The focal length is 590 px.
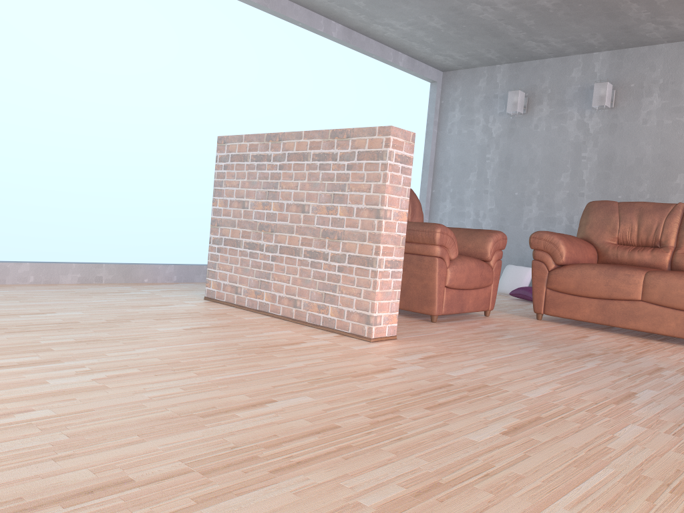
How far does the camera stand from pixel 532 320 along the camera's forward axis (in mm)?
4302

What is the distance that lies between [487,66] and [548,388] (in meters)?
5.09

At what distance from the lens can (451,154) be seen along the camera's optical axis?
6.87m

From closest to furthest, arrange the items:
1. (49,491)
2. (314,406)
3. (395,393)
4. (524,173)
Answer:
(49,491) < (314,406) < (395,393) < (524,173)

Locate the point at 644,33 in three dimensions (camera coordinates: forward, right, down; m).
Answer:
(5.17, 2.64, -1.95)

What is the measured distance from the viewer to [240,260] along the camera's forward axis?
361cm

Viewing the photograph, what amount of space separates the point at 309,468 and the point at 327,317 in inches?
69.8

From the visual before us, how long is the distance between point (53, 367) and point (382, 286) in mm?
1519

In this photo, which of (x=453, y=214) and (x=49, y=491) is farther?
(x=453, y=214)

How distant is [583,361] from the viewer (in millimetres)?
2918

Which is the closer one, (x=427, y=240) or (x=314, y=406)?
(x=314, y=406)

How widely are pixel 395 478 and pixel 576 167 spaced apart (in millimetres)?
5261

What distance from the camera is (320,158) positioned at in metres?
3.17

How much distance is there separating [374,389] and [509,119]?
505 centimetres

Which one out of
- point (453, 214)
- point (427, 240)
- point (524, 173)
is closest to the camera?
point (427, 240)

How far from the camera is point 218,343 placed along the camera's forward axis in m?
2.56

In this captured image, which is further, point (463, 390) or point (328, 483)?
point (463, 390)

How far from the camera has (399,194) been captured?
2.95 m

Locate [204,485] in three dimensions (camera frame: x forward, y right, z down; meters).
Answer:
(1.21, -0.28, 0.47)

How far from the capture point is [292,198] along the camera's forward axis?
3.31m

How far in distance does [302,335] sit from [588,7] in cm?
368

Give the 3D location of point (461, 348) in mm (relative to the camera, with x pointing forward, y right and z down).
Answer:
(2961, 596, 459)

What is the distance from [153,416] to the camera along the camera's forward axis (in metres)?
1.59
